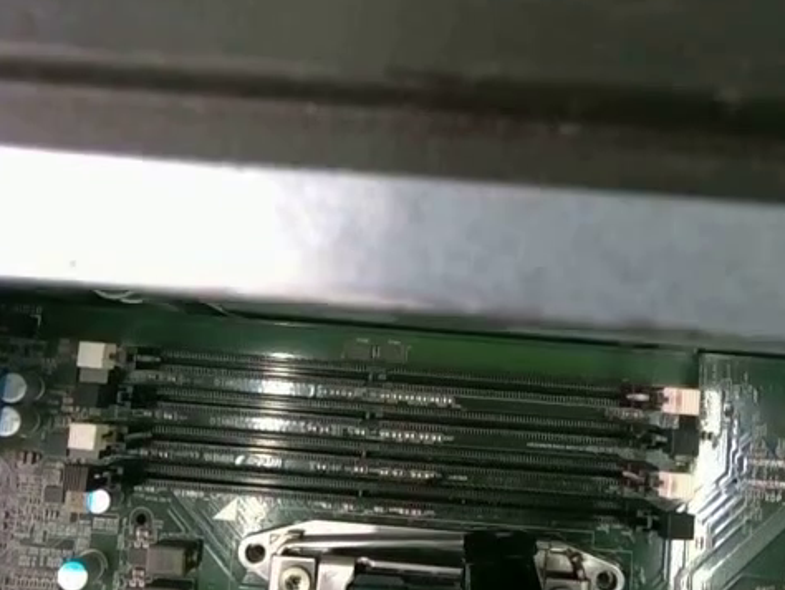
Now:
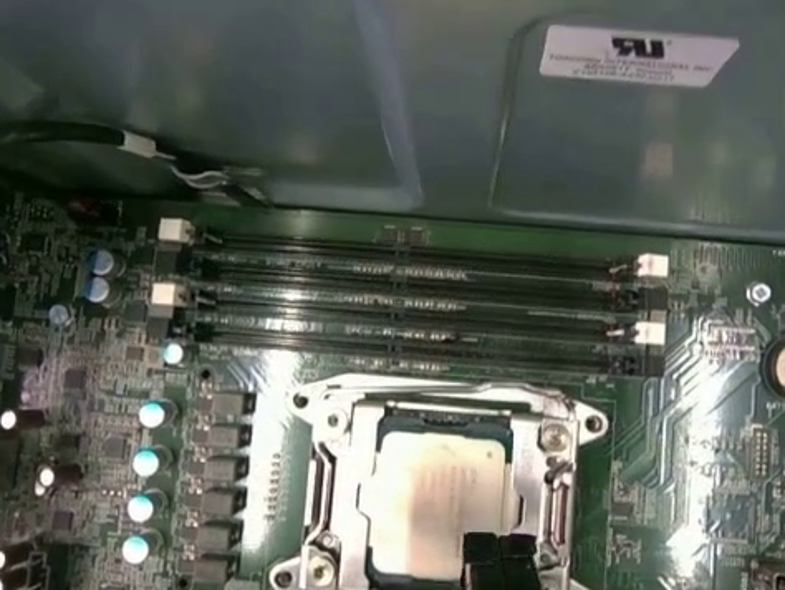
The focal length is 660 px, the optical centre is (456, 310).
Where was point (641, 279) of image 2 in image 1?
[667, 412]
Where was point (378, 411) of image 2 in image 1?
[347, 570]
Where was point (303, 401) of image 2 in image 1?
[258, 553]
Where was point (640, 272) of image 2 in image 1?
[665, 404]
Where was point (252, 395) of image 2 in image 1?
[197, 545]
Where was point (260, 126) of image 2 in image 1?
hidden
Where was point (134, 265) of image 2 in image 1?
[56, 386]
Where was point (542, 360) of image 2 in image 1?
[545, 506]
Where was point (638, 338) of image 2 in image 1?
[663, 490]
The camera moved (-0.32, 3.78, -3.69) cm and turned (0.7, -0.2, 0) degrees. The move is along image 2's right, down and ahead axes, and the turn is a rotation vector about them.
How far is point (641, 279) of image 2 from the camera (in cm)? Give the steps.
In image 1: (667, 412)
Lens distortion: small
With the camera's turn undone = (667, 412) rotated by (-0.7, 0.2, 0) degrees = (670, 420)
Parallax in y = 420 − 279 = 141 px
Pixels from centre = 420 − 310 = 110 px
Depth = (focal length × move down − pixels from centre × move ahead) ÷ parallax = (660 × 3.78 − 110 × (-3.69)) ÷ 141 = (2494.8 − (-405.9)) ÷ 141 = 2900.7 ÷ 141 = 20.6 cm
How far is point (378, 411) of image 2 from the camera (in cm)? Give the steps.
In image 1: (347, 570)
Lens distortion: small
With the camera's turn undone = (347, 570) rotated by (-0.7, 0.2, 0) degrees = (349, 579)
Parallax in y = 579 − 411 = 168 px
Pixels from centre = 579 − 310 = 269 px
Depth = (focal length × move down − pixels from centre × move ahead) ÷ parallax = (660 × 3.78 − 269 × (-3.69)) ÷ 168 = (2494.8 − (-992.61)) ÷ 168 = 3487.41 ÷ 168 = 20.8 cm
